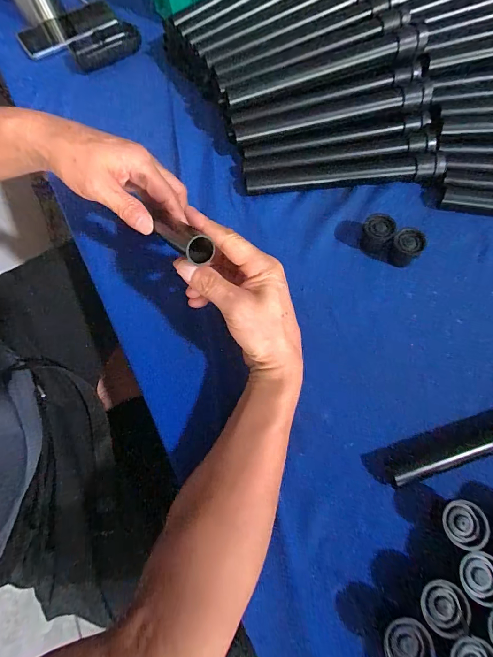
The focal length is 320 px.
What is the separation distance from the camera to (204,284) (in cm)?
27.0

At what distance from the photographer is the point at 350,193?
41.8 centimetres

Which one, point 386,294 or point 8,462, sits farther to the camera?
point 386,294

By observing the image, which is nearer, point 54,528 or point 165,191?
point 165,191

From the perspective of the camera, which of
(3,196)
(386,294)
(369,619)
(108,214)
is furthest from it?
(3,196)

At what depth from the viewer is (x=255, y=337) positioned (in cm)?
26.5

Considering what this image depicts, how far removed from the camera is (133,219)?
1.022 ft

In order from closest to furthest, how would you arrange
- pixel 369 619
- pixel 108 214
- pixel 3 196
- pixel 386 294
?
pixel 369 619 < pixel 386 294 < pixel 108 214 < pixel 3 196

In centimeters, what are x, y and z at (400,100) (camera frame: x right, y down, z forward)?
(19.2, -28.4, 40.4)

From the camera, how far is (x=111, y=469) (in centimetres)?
40.0

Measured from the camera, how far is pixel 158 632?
0.221m

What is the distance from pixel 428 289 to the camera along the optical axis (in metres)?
0.371

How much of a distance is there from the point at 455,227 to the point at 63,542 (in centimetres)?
59.4

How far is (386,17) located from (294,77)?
0.136 meters

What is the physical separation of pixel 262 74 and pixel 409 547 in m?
0.542

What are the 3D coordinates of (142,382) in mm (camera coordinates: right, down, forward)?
(-113, 59, 352)

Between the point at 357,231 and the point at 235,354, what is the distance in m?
0.213

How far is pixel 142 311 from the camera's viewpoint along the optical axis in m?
0.382

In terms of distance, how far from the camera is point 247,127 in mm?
420

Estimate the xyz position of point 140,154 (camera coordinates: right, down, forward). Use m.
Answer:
(-0.097, -0.159, 0.296)

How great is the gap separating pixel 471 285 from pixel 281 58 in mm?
369

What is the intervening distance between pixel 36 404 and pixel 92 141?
0.304 metres

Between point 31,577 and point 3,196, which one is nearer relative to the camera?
point 31,577
